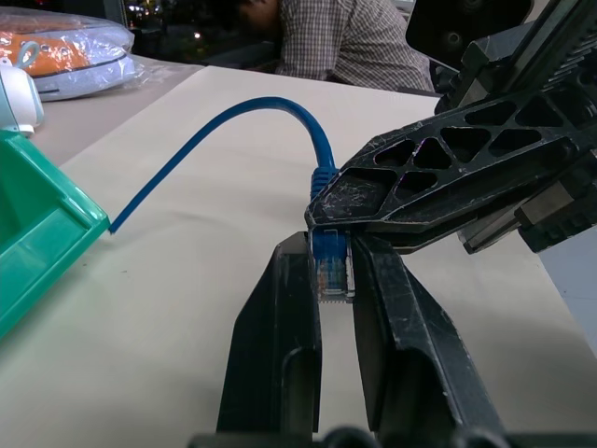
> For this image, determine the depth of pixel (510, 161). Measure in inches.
The camera is 3.7 in from pixel (510, 161).
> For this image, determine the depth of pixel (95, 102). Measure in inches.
The camera is 16.6 in from pixel (95, 102).
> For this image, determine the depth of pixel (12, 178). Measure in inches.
The camera is 7.5 in from pixel (12, 178).
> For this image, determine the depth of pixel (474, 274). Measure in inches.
The camera is 9.6 in from pixel (474, 274).
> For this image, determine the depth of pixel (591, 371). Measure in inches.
The camera is 7.4 in from pixel (591, 371).
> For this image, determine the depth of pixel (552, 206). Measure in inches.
The camera is 4.0 in from pixel (552, 206).
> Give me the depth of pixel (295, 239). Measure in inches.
3.4 in or so.
